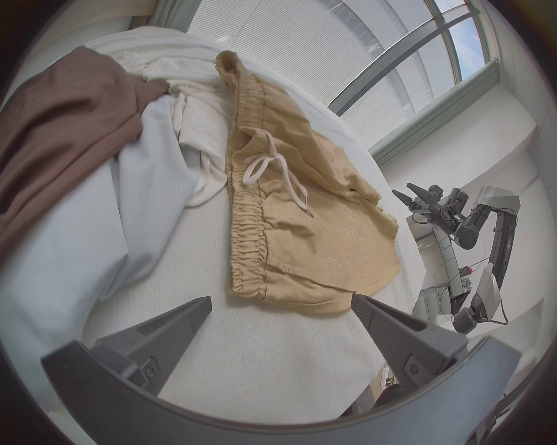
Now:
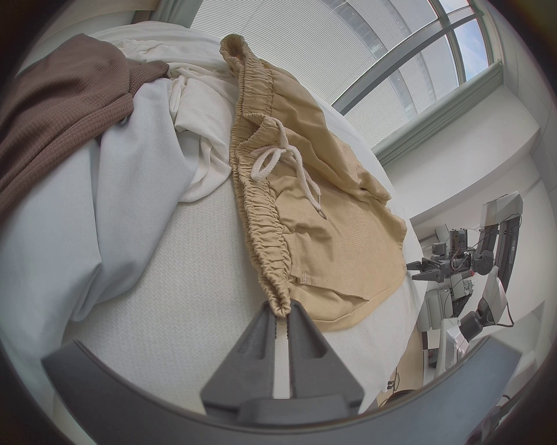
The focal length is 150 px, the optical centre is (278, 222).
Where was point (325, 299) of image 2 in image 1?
[305, 287]
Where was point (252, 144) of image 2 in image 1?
[245, 153]
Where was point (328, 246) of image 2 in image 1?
[310, 242]
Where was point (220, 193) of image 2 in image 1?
[218, 198]
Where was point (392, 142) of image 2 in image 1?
[389, 142]
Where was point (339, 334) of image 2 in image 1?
[324, 320]
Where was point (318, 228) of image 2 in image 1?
[299, 226]
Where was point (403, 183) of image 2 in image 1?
[400, 182]
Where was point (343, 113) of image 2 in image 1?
[339, 114]
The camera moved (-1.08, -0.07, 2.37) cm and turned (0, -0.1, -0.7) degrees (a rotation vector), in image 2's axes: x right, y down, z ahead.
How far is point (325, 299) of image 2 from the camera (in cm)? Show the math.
Same point in image 1: (305, 287)
Lens distortion: too large to triangulate
Estimated depth ≈ 12.1 cm
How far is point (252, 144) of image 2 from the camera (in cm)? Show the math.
Same point in image 1: (245, 153)
Lens distortion: too large to triangulate
Estimated depth ≈ 12.7 cm
